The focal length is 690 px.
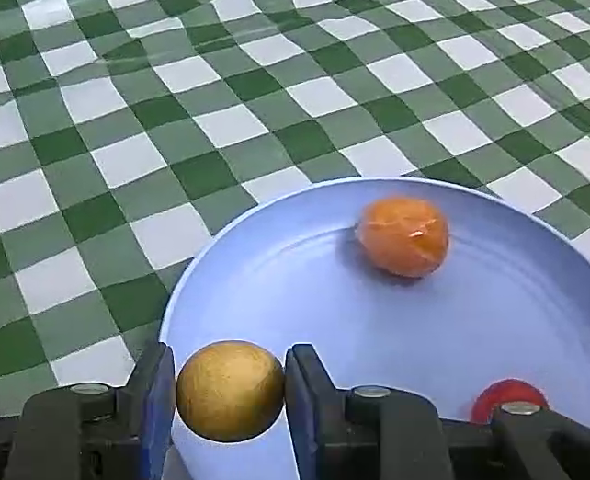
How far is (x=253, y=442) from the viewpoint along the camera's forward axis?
9.73 inches

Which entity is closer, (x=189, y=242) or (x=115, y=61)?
(x=189, y=242)

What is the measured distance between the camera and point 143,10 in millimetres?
456

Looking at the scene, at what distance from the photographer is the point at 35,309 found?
291 mm

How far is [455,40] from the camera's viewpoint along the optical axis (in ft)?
1.512

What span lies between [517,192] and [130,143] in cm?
21.6

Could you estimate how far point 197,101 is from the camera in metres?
0.392

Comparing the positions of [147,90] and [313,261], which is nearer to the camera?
[313,261]

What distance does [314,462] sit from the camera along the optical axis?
101mm

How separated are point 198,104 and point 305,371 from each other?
0.288m

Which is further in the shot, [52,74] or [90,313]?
[52,74]

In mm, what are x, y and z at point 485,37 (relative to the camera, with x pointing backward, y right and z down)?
(-469, 141, -145)

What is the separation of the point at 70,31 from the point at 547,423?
42.9cm

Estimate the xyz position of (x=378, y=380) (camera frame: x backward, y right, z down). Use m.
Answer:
(-0.276, 0.034, 0.057)

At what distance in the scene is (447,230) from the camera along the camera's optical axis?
12.00 inches

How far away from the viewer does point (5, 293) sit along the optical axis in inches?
11.67

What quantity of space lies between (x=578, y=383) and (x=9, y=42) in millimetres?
402
